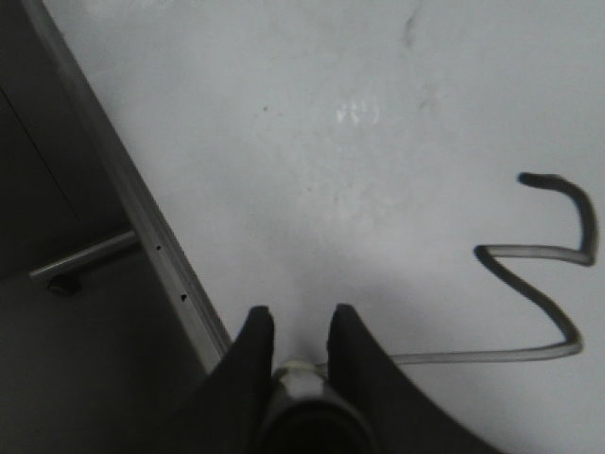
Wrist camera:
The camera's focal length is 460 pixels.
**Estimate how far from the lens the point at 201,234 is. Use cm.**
Depth: 22.3 centimetres.

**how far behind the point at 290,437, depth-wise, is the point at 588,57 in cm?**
6.6 centimetres farther.

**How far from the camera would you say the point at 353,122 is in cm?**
The depth is 18.4 centimetres.

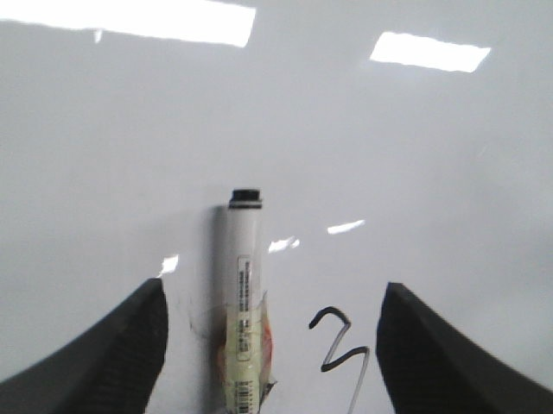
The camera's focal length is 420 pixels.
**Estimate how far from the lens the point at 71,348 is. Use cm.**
Depth: 7.7 centimetres.

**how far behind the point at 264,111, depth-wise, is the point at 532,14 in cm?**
10.8 centimetres farther.

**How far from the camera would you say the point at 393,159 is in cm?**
The depth is 25.3 centimetres.

